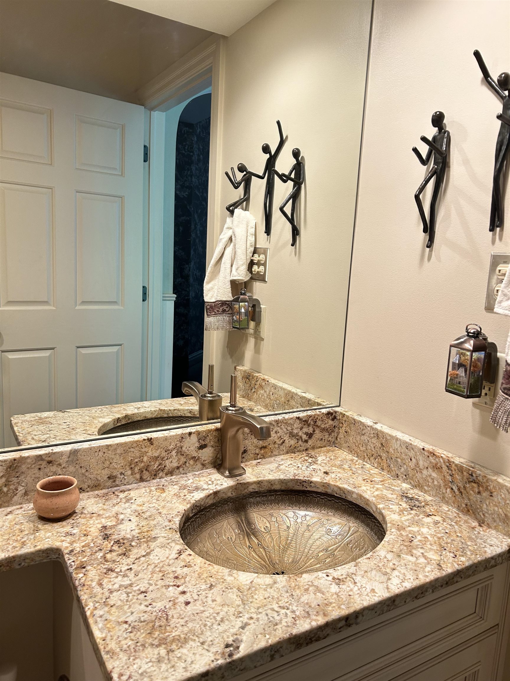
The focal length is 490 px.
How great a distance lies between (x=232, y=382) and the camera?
1.30 metres

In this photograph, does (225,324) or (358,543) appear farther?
(225,324)

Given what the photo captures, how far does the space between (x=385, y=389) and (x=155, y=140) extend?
86 cm

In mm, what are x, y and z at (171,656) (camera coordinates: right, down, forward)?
(-113, 426, 664)

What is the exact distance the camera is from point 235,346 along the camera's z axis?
1352mm

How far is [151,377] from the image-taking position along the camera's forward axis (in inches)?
46.7

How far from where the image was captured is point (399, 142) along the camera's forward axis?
128 cm

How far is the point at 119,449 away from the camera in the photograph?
1125mm

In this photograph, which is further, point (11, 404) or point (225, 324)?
point (225, 324)

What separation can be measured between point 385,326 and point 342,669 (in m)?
0.81

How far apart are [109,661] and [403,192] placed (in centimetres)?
117

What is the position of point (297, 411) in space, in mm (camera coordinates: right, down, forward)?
(123, 207, 1440)

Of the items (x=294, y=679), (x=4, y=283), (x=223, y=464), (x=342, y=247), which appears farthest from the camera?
(x=342, y=247)

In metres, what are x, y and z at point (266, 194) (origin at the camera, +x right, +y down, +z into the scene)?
(0.03, -0.41, 1.39)

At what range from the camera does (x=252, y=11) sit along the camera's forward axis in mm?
1282

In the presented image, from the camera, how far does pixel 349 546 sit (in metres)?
1.09

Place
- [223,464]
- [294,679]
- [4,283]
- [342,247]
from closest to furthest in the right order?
1. [294,679]
2. [4,283]
3. [223,464]
4. [342,247]

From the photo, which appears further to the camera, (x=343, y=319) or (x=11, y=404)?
(x=343, y=319)

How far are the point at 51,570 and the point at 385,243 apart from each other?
1.12 metres

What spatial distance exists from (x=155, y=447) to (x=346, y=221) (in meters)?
0.83

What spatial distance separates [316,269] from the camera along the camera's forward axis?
1485 millimetres

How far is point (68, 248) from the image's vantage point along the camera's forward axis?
104 cm

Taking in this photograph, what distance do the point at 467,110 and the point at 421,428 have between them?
75 centimetres
